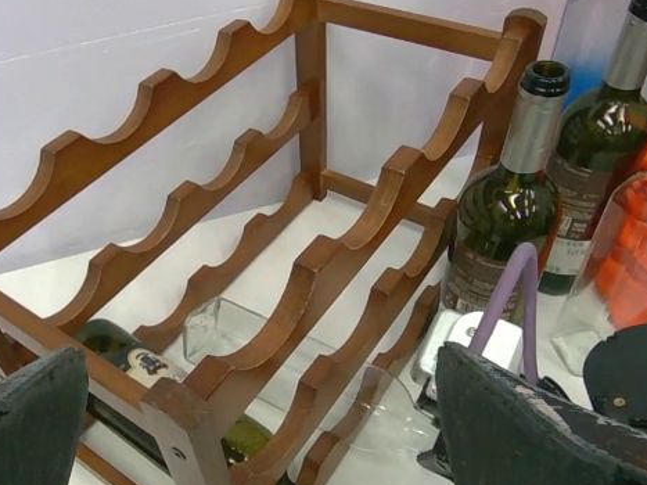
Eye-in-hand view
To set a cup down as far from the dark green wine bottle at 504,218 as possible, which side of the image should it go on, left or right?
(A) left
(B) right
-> (A) left
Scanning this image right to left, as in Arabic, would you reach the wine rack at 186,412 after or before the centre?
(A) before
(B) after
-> (B) after
